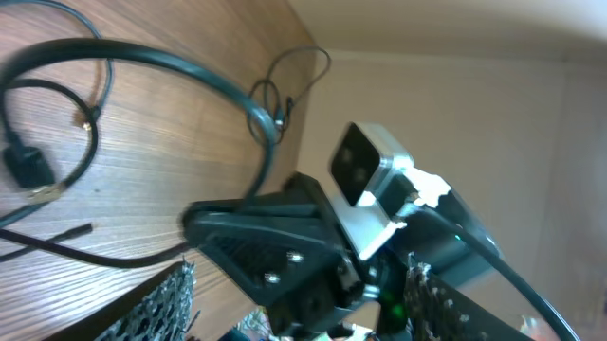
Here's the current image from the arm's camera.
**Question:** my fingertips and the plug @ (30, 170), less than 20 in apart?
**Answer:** Yep

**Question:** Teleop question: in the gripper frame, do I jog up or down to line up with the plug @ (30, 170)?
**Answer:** Down

